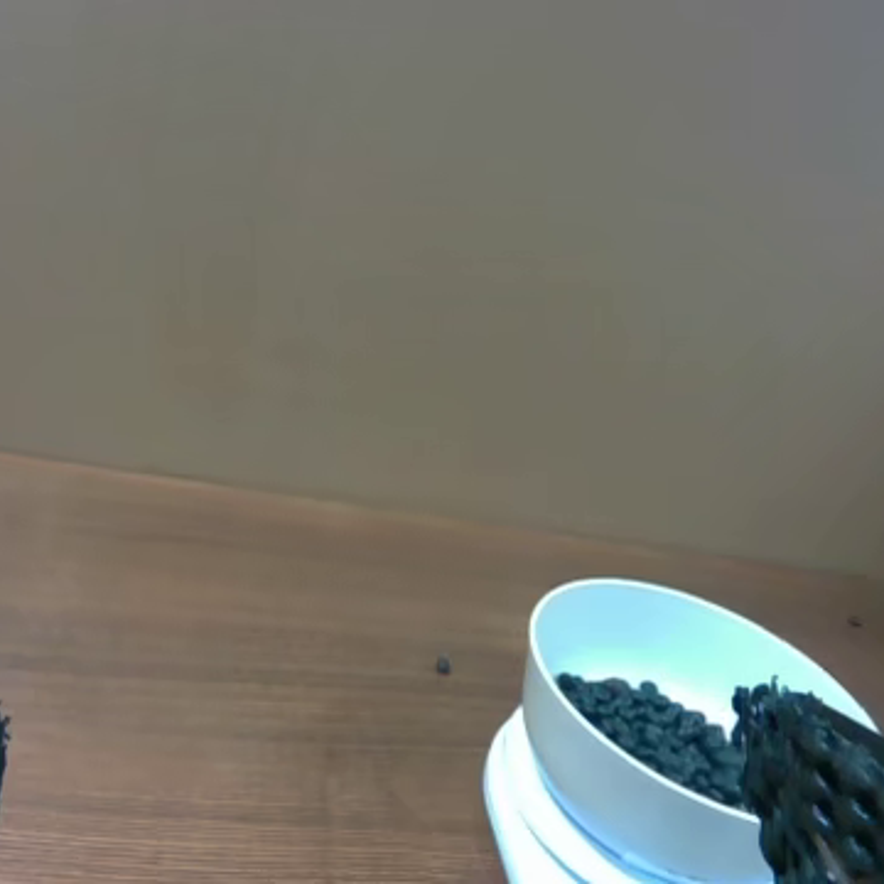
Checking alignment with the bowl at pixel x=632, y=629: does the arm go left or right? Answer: right
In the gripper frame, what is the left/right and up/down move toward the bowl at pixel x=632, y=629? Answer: right: 0.133 m, down: 0.216 m
